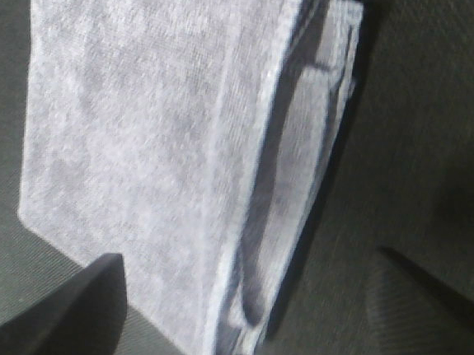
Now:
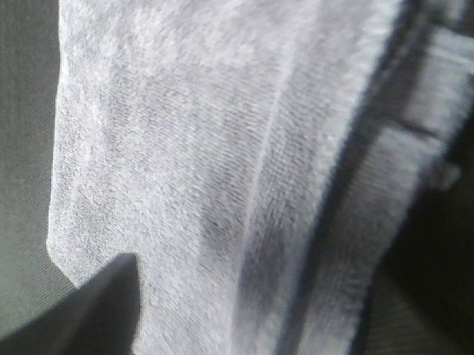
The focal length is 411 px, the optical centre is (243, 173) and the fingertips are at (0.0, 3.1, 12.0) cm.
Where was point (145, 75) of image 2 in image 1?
[117, 47]
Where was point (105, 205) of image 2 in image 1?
[81, 163]
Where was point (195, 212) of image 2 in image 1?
[164, 153]
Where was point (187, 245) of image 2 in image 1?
[158, 183]
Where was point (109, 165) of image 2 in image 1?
[84, 127]
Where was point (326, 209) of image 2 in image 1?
[270, 125]
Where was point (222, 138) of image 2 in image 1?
[185, 91]
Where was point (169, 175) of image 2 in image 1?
[141, 127]
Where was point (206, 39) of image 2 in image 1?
[170, 13]
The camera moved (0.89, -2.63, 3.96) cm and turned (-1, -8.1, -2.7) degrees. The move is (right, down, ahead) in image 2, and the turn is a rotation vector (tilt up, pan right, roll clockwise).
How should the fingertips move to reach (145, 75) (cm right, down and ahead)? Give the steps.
Match in image 1: (117, 47)
Lens distortion: small
Corrected for the turn = (117, 47) rotated by (1, 8.1, 2.7) degrees = (184, 39)
Shift in x = 184 − 145 = 39 px
Pixels from centre = 184 − 243 = -59 px
Depth = (focal length × move right − pixels from centre × move ahead) ÷ shift = (411 × 0.89 − (-59) × 3.96) ÷ 39 = (365.79 − (-233.64)) ÷ 39 = 599.43 ÷ 39 = 15.4 cm
Right of the camera = (x − centre x) × depth ÷ focal length = (145 − 243) × 15.4 ÷ 411 = -3.7 cm
Down from the camera = (y − centre y) × depth ÷ focal length = (75 − 173) × 15.4 ÷ 411 = -3.7 cm
Offset = (right, down, depth) − fingertips = (-3.7, -3.7, 15.4) − (0.0, 3.1, 12.0) = (-3.7, -6.8, 3.4) cm
If I closed now, would that point be between the fingertips? no
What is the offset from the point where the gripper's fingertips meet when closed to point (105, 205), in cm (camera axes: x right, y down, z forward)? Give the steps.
Match in image 1: (81, 163)
Lens distortion: small
Corrected for the turn = (81, 163) rotated by (1, 8.1, 2.7) degrees = (146, 150)
Shift in y = 150 − 205 = -55 px
Pixels from centre = 150 − 173 = -23 px
Depth = (focal length × move down − pixels from centre × move ahead) ÷ shift = (411 × (-2.63) − (-23) × 3.96) ÷ (-55) = (-1080.93 − (-91.08)) ÷ (-55) = -989.85 ÷ (-55) = 18.0 cm
Right of the camera = (x − centre x) × depth ÷ focal length = (105 − 243) × 18.0 ÷ 411 = -6.0 cm
Down from the camera = (y − centre y) × depth ÷ focal length = (205 − 173) × 18.0 ÷ 411 = 1.4 cm
Offset = (right, down, depth) − fingertips = (-6.0, 1.4, 18.0) − (0.0, 3.1, 12.0) = (-6.0, -1.7, 6.0) cm
If I closed now, would that point be between the fingertips? no
